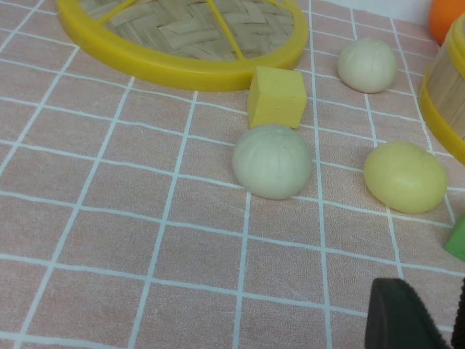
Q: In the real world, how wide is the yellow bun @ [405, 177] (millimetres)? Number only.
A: 58
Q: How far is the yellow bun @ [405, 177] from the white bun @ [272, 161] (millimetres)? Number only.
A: 91
